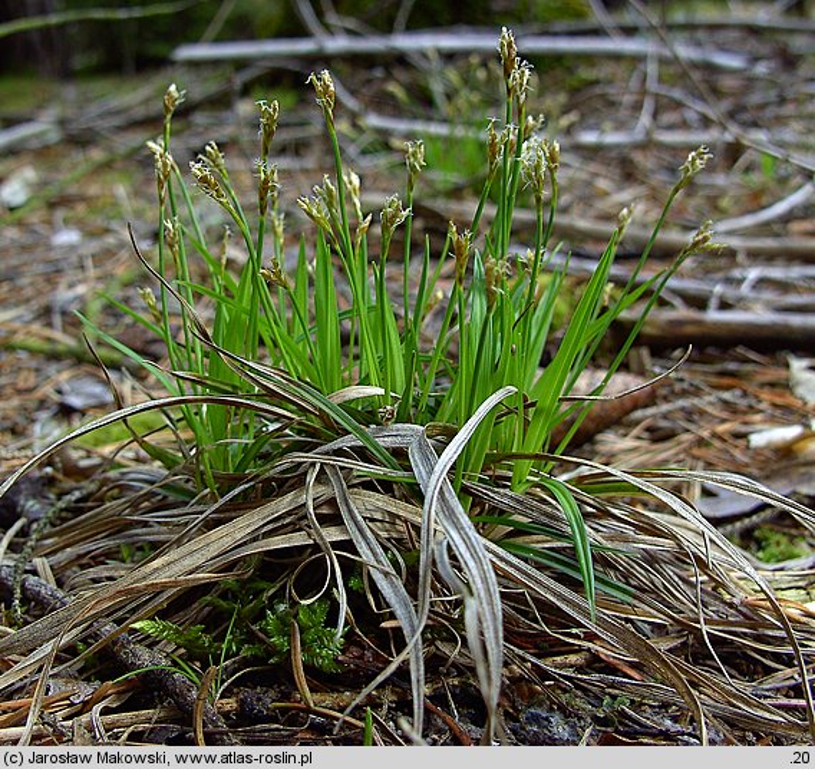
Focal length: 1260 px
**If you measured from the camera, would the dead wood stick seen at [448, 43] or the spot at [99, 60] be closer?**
the dead wood stick seen at [448, 43]

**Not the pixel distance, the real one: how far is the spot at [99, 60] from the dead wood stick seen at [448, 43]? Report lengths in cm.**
about 81.5 centimeters

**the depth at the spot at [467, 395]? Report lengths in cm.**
about 75.0 centimeters

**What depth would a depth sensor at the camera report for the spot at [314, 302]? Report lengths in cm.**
about 78.3 centimeters

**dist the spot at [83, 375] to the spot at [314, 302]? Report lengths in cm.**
about 34.4 centimeters

